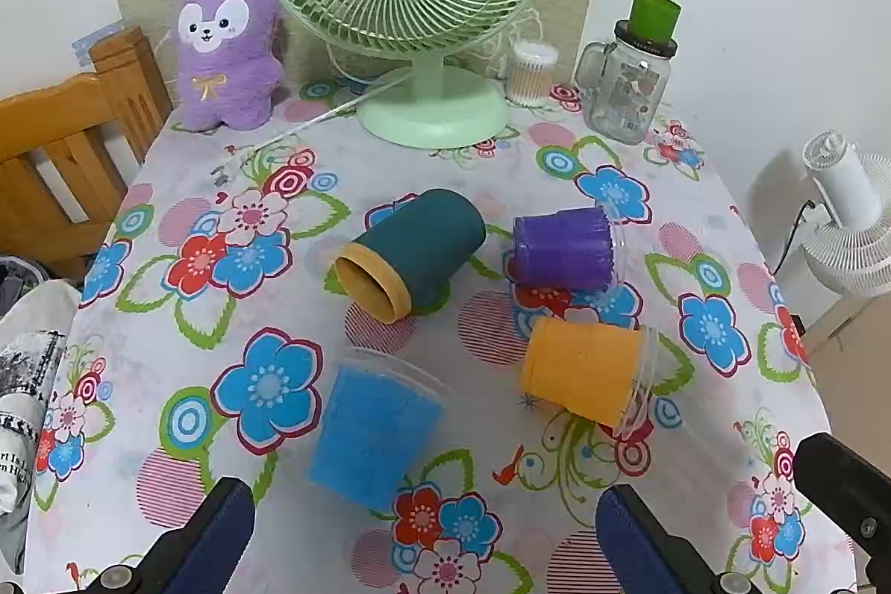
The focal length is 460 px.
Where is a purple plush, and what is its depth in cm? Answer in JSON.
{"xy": [228, 72], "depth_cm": 41.0}
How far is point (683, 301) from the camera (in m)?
0.37
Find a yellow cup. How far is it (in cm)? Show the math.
Location: (589, 369)
Opposite edges: (577, 414), (599, 324)
Size in pixels = √((599 - 577)² + (414 - 324)²) = 93 px
Real size ≈ 5.9 cm
Distance = focal length · real size / size in pixels = 460 · 5.9 / 93 = 29.2 cm
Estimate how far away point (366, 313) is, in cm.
35.5
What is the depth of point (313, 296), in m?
0.36
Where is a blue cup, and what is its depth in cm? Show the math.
Location: (381, 413)
Opposite edges: (326, 405), (419, 452)
Size in pixels = √((419 - 326)² + (452 - 405)²) = 104 px
Real size ≈ 6.1 cm
Distance = focal length · real size / size in pixels = 460 · 6.1 / 104 = 27.0 cm
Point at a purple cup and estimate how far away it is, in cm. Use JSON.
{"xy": [564, 251], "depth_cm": 32.2}
